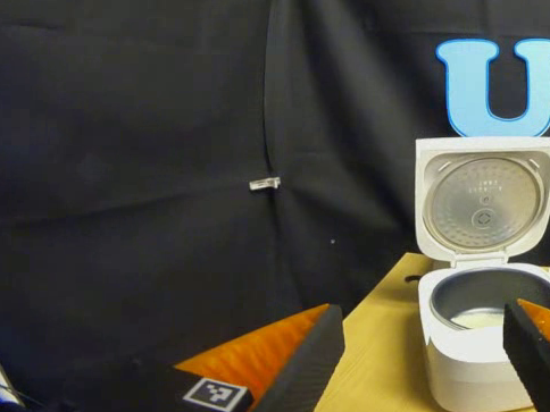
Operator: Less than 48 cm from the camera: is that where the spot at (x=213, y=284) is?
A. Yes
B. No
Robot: B
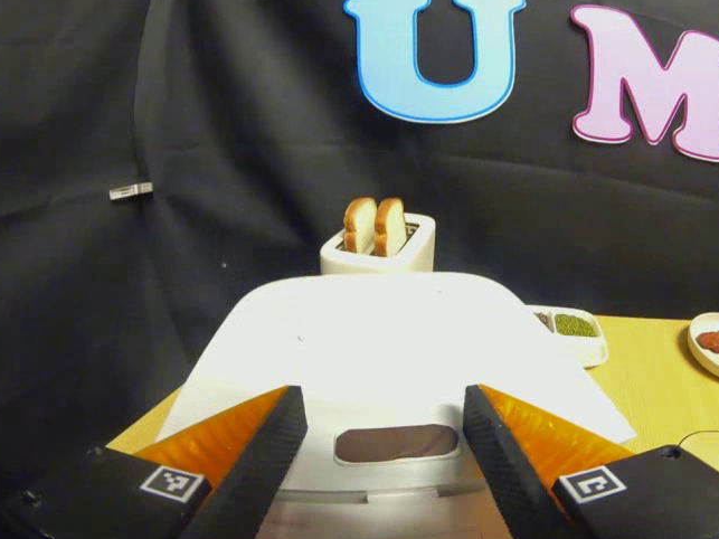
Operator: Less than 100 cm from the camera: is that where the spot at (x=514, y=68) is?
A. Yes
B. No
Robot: A
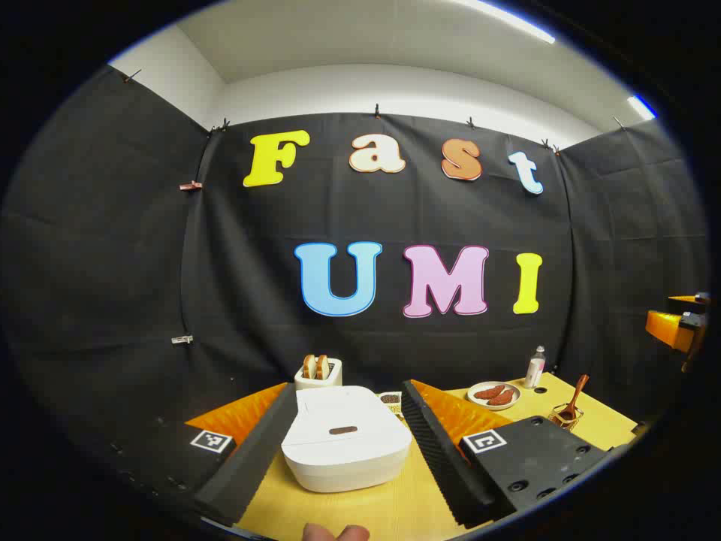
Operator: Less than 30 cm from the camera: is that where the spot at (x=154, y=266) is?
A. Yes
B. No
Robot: B
